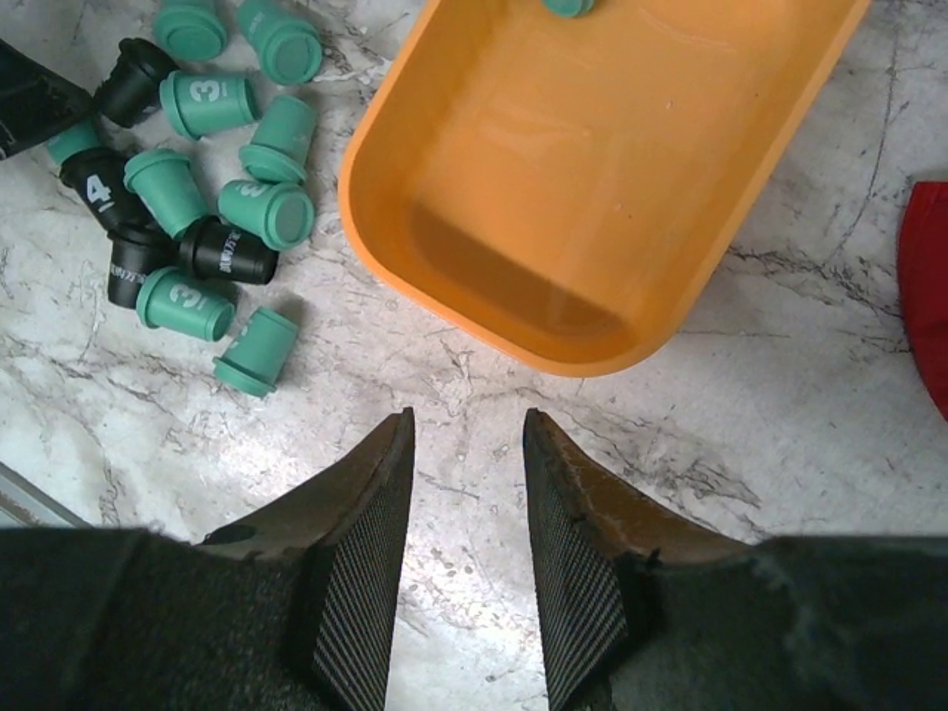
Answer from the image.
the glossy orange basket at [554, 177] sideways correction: right: 1.8 inches
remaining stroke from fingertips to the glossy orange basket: 7.5 inches
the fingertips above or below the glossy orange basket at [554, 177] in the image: below
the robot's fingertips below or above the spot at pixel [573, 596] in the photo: above
